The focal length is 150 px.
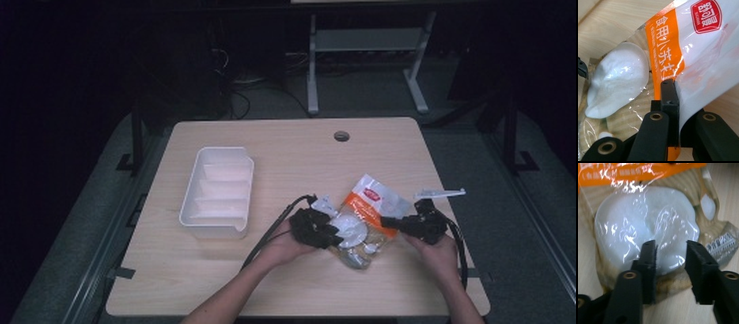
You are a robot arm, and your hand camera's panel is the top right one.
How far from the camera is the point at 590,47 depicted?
0.882ft

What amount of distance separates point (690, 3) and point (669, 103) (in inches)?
3.35

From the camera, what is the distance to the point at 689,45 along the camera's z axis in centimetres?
10.7

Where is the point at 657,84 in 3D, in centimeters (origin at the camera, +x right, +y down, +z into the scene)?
(-0.1, 0.3, 11.8)

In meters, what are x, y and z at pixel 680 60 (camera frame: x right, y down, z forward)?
(0.016, -0.015, 0.109)

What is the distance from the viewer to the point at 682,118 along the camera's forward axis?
76mm

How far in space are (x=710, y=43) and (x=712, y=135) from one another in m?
0.058

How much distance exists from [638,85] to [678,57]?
0.047m

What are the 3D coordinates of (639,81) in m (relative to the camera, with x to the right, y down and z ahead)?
(-0.017, 0.001, 0.139)

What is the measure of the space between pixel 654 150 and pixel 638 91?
80 mm

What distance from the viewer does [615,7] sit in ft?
1.007

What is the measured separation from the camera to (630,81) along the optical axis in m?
0.150

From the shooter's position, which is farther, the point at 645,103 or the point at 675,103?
the point at 645,103

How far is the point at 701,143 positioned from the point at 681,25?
0.088 meters

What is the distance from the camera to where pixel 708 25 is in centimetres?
10.0

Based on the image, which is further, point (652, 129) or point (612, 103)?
point (612, 103)

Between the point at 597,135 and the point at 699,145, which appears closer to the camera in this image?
the point at 699,145

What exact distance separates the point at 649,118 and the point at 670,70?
2.00 inches

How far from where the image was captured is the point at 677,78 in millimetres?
105

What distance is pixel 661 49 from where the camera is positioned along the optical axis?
129 millimetres

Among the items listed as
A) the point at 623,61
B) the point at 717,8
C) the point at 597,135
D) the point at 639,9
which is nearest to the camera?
the point at 717,8

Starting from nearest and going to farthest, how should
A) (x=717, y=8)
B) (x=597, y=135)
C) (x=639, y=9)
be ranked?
(x=717, y=8)
(x=597, y=135)
(x=639, y=9)

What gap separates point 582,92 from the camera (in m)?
0.193
